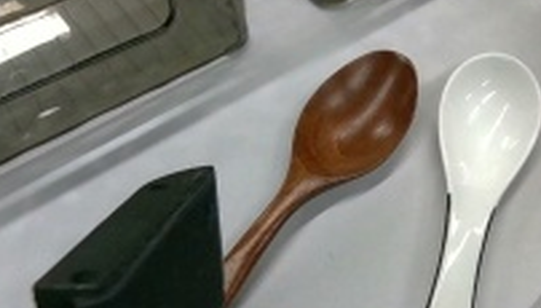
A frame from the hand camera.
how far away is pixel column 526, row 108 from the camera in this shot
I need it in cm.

Pixel column 526, row 108 sits about 22.5cm away.

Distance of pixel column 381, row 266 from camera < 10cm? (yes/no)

no

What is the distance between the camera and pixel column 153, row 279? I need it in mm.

Around 76mm.

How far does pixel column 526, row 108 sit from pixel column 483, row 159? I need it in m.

About 0.030m, straight-line.

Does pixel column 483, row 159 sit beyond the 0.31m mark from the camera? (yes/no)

no

